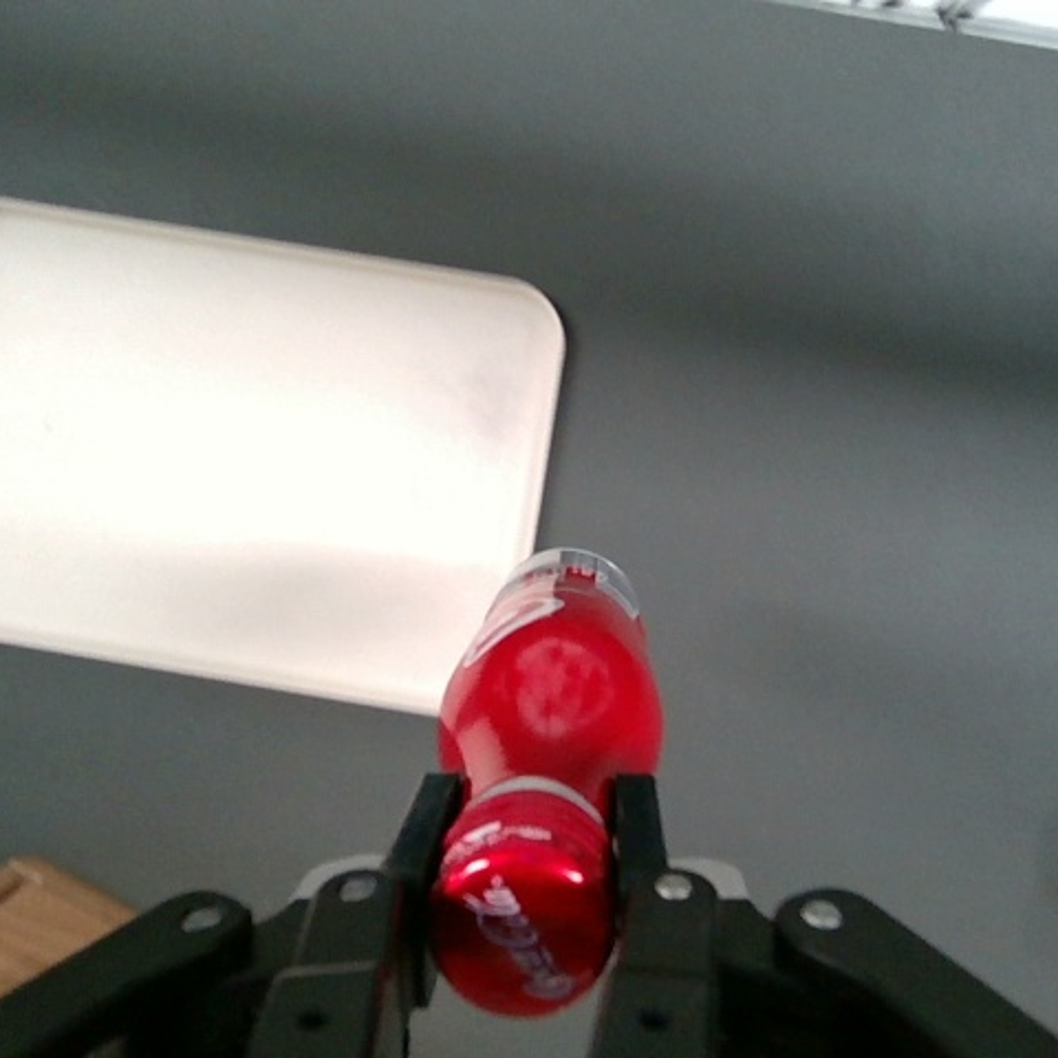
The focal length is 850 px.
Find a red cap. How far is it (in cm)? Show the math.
Pixel: (521, 902)
Endpoints: (523, 790), (523, 1015)
Size in pixels = 1015 − 790 = 225 px
Physical size ≈ 3.1 cm
Depth = focal length × physical size ÷ size in pixels = 850 × 3.1 ÷ 225 = 11.7 cm
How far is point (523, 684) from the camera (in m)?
0.167
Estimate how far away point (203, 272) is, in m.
0.506
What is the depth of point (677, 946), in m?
0.095
